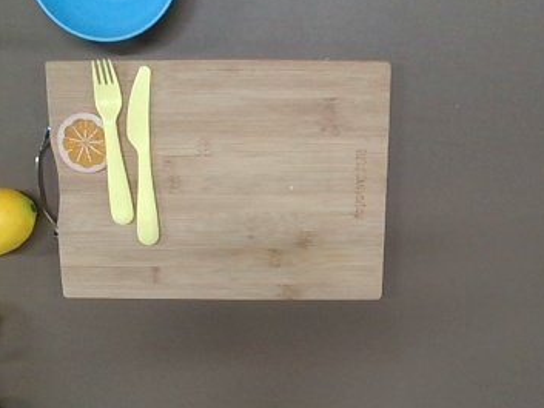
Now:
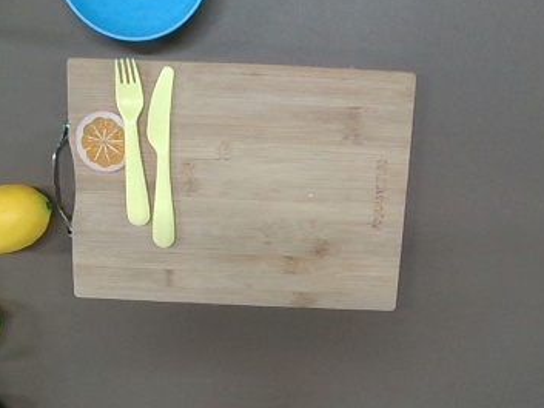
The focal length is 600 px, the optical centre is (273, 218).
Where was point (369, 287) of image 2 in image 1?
[354, 277]
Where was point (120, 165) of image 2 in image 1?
[102, 165]
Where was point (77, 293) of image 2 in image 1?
[66, 293]
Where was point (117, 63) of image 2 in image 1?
[94, 65]
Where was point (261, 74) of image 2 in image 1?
[236, 69]
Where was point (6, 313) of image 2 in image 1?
out of view
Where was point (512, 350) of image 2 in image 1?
[500, 334]
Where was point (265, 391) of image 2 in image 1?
[257, 384]
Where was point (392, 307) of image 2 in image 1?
[378, 296]
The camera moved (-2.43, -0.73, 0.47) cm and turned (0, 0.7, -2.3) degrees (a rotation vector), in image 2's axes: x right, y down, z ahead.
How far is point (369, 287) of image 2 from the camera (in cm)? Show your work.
In image 1: (354, 277)
Lens distortion: small
Without the rotation = (354, 277) rotated by (0, -0.7, 2.3) degrees = (344, 280)
Parallax in x = 344 - 369 = -25 px
Pixels from centre = 344 - 273 = 71 px
Depth = (focal length * move right - pixels from centre * move ahead) / parallax = (600 * (-2.43) - 71 * 0.47) / (-25) = (-1458 - 33.37) / (-25) = -1491.37 / (-25) = 59.7 cm
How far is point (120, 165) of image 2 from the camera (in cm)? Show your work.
In image 1: (102, 165)
Lens distortion: small
Without the rotation = (102, 165) rotated by (0, -0.7, 2.3) degrees = (96, 158)
Parallax in x = 96 - 120 = -24 px
Pixels from centre = 96 - 273 = -177 px
Depth = (focal length * move right - pixels from centre * move ahead) / parallax = (600 * (-2.43) - (-177) * 0.47) / (-24) = (-1458 - (-83.19)) / (-24) = -1374.81 / (-24) = 57.3 cm
